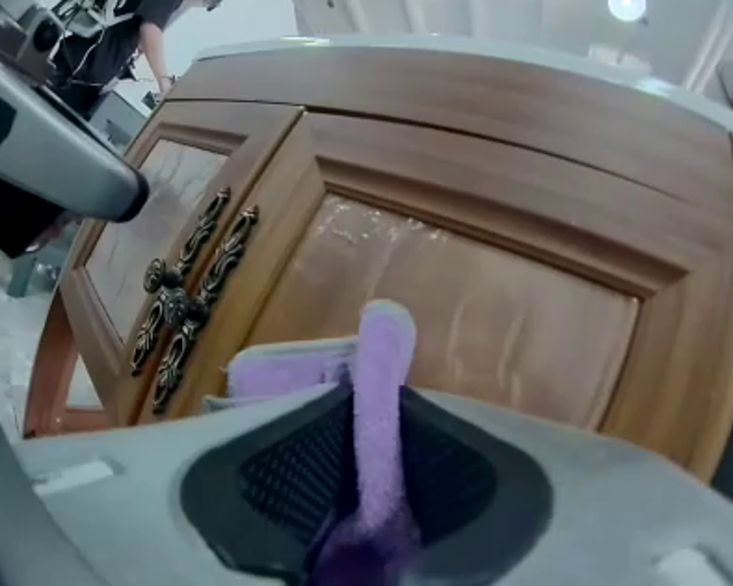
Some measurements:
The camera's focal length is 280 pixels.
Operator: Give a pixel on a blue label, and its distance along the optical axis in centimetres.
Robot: No blue label visible
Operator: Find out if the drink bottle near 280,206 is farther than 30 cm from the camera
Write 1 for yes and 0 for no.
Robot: Not in frame
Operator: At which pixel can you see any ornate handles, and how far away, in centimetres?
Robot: 177,306, 14.2 cm
